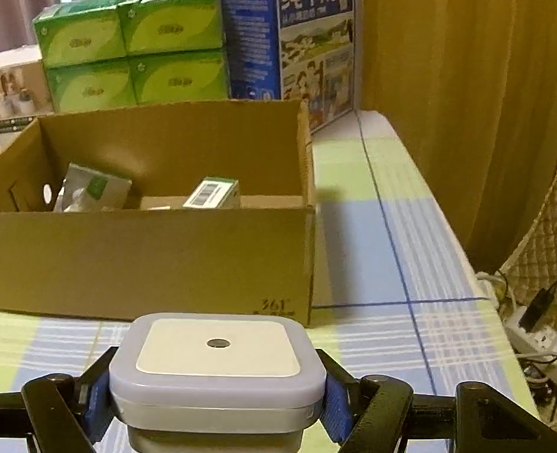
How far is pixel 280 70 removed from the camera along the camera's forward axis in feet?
1.873

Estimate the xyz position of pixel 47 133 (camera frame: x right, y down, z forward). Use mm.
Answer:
(-287, -122, 495)

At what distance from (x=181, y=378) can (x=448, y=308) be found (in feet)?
1.197

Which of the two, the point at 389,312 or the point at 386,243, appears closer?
the point at 389,312

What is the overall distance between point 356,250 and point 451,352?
15.6 cm

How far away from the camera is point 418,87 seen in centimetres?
75.3

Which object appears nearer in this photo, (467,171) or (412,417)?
(412,417)

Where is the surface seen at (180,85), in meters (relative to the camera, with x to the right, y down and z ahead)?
(-0.133, -0.199, 0.589)

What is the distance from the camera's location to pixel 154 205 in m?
0.538

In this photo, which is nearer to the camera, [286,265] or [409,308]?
[286,265]

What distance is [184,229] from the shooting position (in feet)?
1.052

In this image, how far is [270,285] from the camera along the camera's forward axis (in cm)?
35.6

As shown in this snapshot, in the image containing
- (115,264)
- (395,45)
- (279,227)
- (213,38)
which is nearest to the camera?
(279,227)

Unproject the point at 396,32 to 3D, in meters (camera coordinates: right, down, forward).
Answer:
(0.210, -0.331, 0.692)

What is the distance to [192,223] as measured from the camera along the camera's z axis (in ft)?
1.042

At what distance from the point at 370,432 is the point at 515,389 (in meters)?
0.331

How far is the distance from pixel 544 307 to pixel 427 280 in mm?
377

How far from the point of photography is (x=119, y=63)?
0.560 meters

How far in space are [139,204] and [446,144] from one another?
1.976ft

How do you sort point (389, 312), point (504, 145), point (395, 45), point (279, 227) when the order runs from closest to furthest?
point (279, 227) → point (389, 312) → point (395, 45) → point (504, 145)

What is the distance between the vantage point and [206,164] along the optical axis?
525 millimetres

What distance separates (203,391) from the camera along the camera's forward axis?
95 millimetres

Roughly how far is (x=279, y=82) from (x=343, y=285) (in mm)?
298
